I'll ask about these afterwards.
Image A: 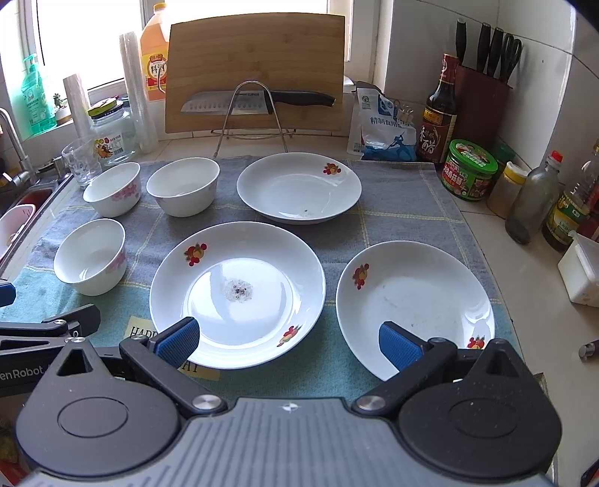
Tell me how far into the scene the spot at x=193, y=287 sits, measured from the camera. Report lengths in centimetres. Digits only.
30.4
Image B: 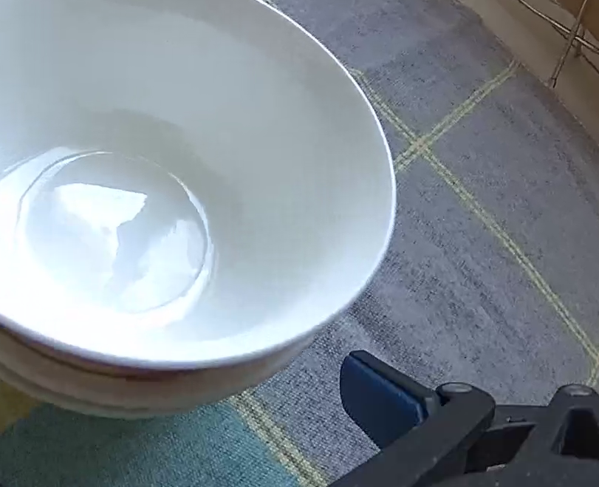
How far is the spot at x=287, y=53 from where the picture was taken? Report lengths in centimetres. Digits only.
12.3
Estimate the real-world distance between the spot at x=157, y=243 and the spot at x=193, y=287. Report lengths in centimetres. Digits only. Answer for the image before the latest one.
10.8
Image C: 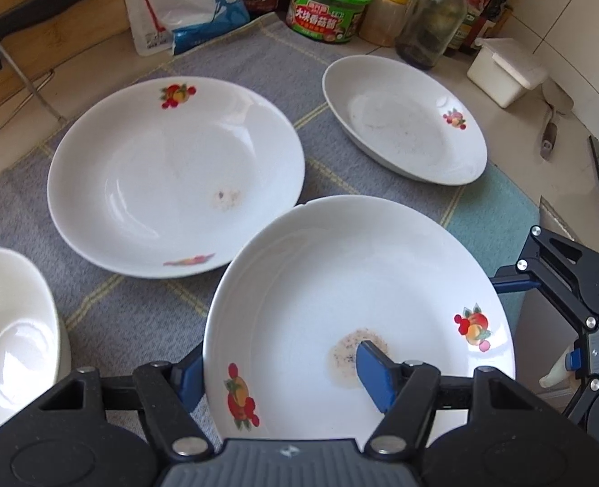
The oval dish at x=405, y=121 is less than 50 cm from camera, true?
yes
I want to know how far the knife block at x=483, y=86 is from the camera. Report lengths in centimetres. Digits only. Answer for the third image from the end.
36.7
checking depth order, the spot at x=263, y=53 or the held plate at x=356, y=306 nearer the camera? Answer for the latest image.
held plate at x=356, y=306
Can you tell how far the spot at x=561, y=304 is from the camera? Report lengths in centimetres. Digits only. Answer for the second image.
26.4
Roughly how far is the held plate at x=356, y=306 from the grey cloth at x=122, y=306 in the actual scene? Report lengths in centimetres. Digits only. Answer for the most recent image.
14.3
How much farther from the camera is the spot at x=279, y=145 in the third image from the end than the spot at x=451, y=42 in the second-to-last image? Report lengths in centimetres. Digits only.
21.9
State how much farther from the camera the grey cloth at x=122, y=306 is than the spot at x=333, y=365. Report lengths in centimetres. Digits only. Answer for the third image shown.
3.2
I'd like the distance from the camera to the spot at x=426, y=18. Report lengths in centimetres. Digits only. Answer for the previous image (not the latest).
34.3
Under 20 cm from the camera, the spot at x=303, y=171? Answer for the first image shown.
no
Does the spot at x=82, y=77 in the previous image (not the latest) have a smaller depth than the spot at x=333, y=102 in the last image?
yes
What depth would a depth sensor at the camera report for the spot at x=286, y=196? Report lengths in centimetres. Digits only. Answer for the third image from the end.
42.1
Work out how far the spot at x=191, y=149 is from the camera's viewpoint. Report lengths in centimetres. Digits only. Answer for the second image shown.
13.1
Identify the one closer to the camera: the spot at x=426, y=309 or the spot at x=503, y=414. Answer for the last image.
spot at x=503, y=414
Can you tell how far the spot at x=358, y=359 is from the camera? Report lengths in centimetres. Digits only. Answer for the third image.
14.4
